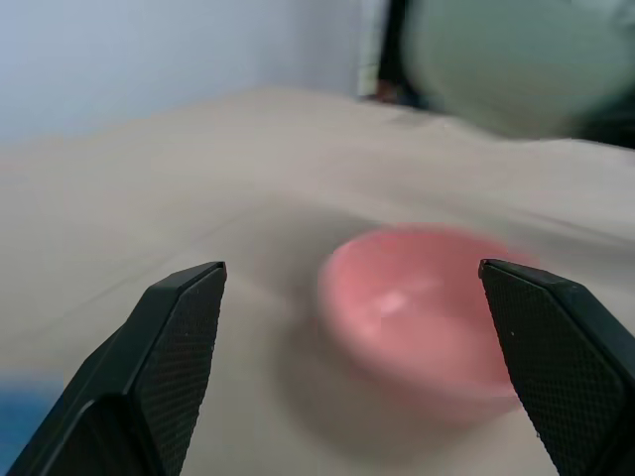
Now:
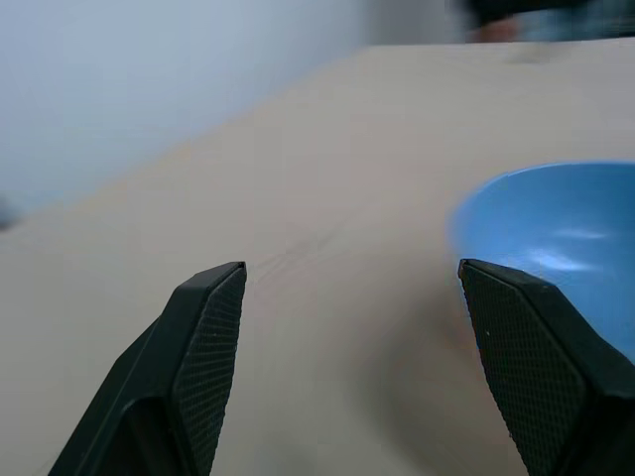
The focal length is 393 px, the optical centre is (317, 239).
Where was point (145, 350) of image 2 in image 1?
on the gripper
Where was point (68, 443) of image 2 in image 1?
on the gripper
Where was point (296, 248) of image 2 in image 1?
[181, 259]
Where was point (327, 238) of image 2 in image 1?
[216, 253]
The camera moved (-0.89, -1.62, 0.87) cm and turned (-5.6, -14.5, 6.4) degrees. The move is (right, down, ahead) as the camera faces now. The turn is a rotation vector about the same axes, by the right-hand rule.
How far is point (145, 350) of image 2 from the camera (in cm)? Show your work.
Same point in image 1: it moves with the camera, so can't triangulate
Depth by eye ~ 6.3 cm
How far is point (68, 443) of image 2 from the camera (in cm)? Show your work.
Same point in image 1: it moves with the camera, so can't triangulate
Depth by eye ~ 5.4 cm
